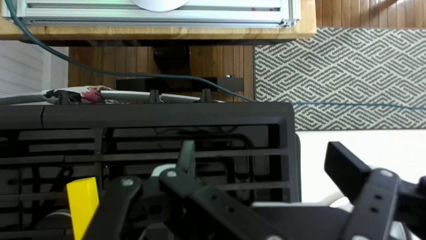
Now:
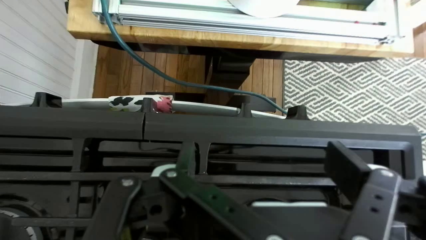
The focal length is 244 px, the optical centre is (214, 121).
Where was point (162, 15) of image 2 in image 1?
[69, 15]
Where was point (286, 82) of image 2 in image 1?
[256, 61]
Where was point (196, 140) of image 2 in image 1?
[88, 126]
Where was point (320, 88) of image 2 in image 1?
[290, 65]
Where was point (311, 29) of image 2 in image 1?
[211, 18]
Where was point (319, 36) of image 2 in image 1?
[223, 23]
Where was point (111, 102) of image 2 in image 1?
[45, 95]
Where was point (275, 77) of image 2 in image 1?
[246, 56]
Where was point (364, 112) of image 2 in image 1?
[335, 86]
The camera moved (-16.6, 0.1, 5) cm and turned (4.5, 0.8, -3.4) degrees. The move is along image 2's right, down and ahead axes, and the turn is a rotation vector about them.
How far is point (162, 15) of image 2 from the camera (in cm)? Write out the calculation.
Same point in image 1: (69, 15)
Lens distortion: small
With the camera's turn undone = (69, 15) rotated by (-4.5, -0.8, 3.4) degrees = (75, 28)
Disparity in x = 75 − 162 = -87 px
Pixels from centre = 75 − 214 = -139 px
Depth = (focal length × move right − pixels from centre × move ahead) / disparity = (244 × (-16.6) − (-139) × 5) / (-87) = (-4050.4 − (-695)) / (-87) = -3355.4 / (-87) = 38.6 cm
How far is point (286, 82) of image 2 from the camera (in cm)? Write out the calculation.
Same point in image 1: (256, 61)
Lens distortion: small
With the camera's turn undone = (256, 61) rotated by (-4.5, -0.8, 3.4) degrees = (255, 84)
Disparity in x = 255 − 286 = -31 px
Pixels from centre = 255 − 214 = 41 px
Depth = (focal length × move right − pixels from centre × move ahead) / disparity = (244 × (-16.6) − 41 × 5) / (-31) = (-4050.4 − 205) / (-31) = -4255.4 / (-31) = 137.3 cm
